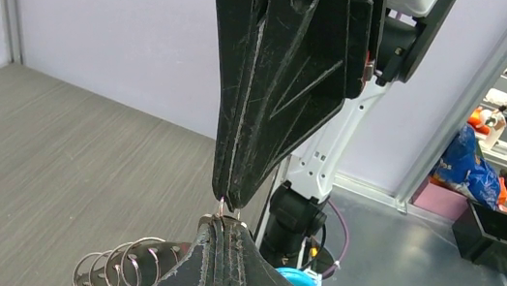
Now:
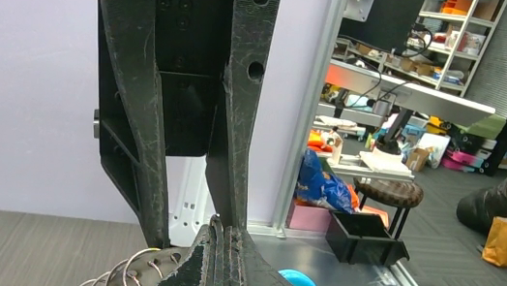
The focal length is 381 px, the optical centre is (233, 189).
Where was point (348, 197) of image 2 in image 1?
[496, 190]
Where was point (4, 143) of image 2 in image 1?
[159, 49]
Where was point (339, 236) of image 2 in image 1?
[470, 230]
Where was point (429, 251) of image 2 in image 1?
out of view
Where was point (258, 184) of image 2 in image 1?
[395, 149]
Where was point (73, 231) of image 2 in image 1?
[199, 147]
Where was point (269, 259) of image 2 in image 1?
[383, 230]
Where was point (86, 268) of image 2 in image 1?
[205, 185]
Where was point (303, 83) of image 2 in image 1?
[490, 46]
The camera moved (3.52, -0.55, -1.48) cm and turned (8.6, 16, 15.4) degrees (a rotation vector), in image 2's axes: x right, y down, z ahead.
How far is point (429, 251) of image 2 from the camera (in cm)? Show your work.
In image 1: out of view, so can't triangulate
Depth by eye ~ 272.9 cm
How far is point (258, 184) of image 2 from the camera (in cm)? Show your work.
In image 1: (395, 149)
Lens distortion: small
Without the rotation = (395, 149) rotated by (-8.6, -16, -15.4) degrees = (273, 182)
Disparity in x = 273 - 258 = 15 px
Pixels from centre = 273 - 233 = 40 px
Depth = (focal length * move right - pixels from centre * move ahead) / disparity = (381 * 3.52 - 40 * (-1.48)) / 15 = (1341.12 - (-59.2)) / 15 = 1400.32 / 15 = 93.4 cm
